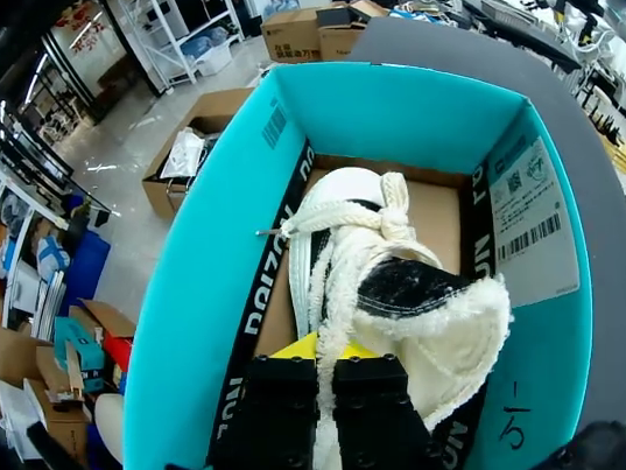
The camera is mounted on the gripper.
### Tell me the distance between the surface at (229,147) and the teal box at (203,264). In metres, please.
0.072 metres

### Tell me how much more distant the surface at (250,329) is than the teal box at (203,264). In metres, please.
0.049 metres

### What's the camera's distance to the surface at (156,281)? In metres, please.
0.101 metres

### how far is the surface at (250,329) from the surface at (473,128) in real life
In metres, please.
0.259 metres

